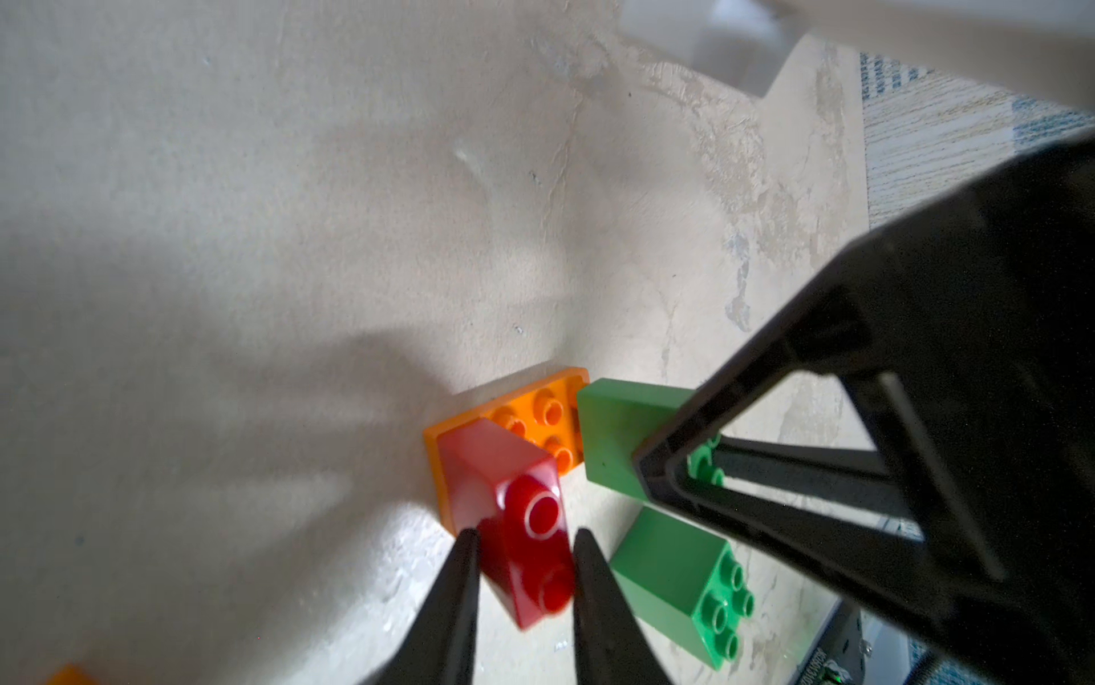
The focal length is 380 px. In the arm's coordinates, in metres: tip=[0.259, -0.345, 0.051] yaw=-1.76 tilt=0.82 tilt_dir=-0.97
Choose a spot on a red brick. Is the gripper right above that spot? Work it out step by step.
Red brick: at (509, 504)
Spot straight below the gripper: (529, 549)
Offset right in the image ≈ -0.012 m
Offset up in the image ≈ 0.015 m
Image right, in the arm's axes = (cos(yaw), sin(yaw)) = (cos(-1.76), sin(-1.76)) = (-0.188, -0.982)
Image up, in the arm's axes = (-sin(yaw), cos(yaw)) = (0.982, -0.188)
Move = offset right * image right + offset up * image up = -0.012 * (-0.188, -0.982) + 0.015 * (0.982, -0.188) = (0.017, 0.009) m
New position = tip + move = (0.259, -0.345) + (0.017, 0.009) = (0.276, -0.336) m
Distance to move = sqrt(0.017^2 + 0.009^2) = 0.019 m
Lined up (within 0.02 m)? 0.019 < 0.02, so yes
